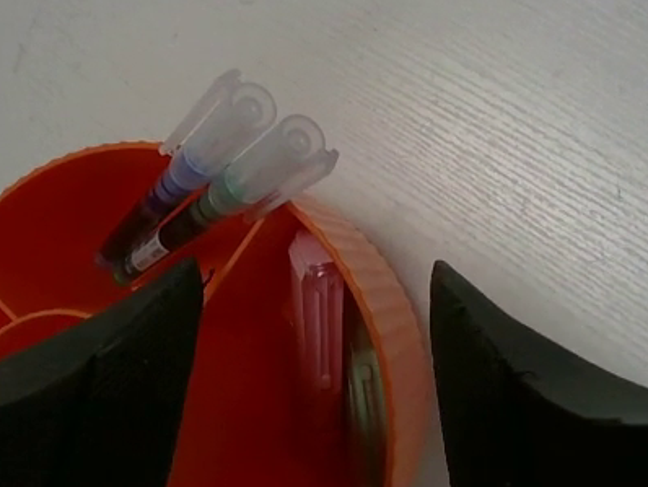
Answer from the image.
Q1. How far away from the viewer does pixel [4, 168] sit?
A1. It's 0.303 m away.

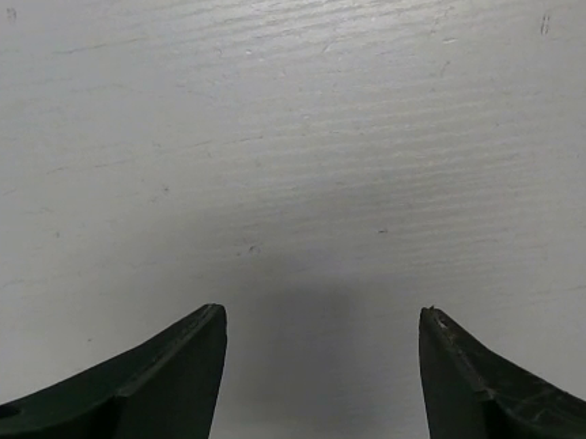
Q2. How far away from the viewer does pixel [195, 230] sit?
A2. It's 0.225 m away.

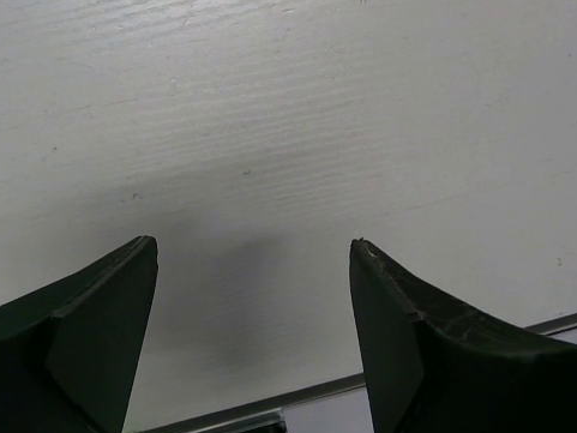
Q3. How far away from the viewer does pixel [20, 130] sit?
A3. It's 0.206 m away.

